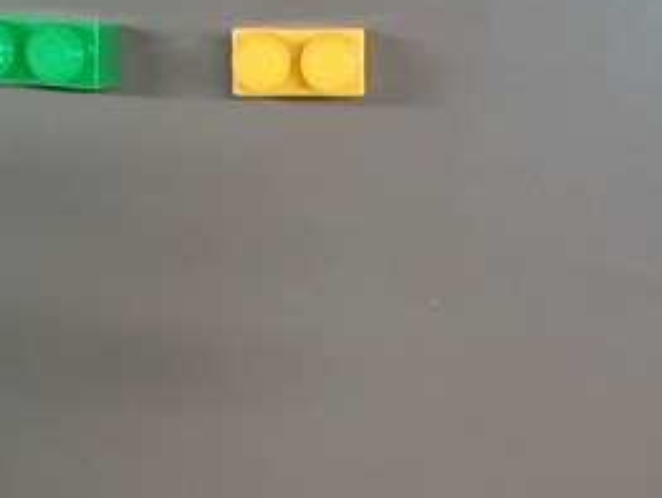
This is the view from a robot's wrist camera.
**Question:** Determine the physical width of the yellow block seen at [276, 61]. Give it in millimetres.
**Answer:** My estimate is 30 mm.

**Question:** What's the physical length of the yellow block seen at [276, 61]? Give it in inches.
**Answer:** Around 2.4 in long.

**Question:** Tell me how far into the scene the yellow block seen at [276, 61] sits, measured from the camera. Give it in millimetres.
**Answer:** 443 mm.

